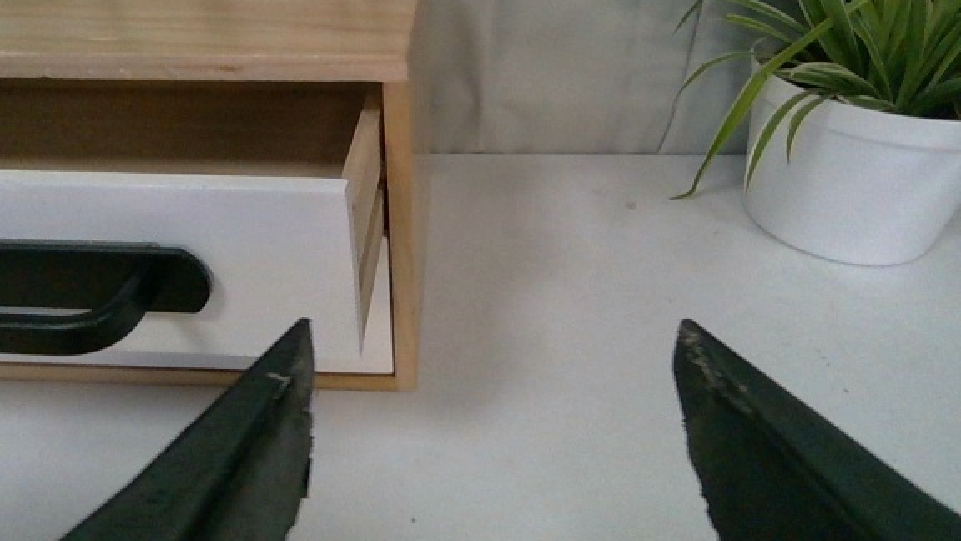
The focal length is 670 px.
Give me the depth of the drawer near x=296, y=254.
23.2 cm
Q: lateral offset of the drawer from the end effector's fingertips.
Left by 5.4 cm
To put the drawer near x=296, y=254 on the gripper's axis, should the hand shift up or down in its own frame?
Down
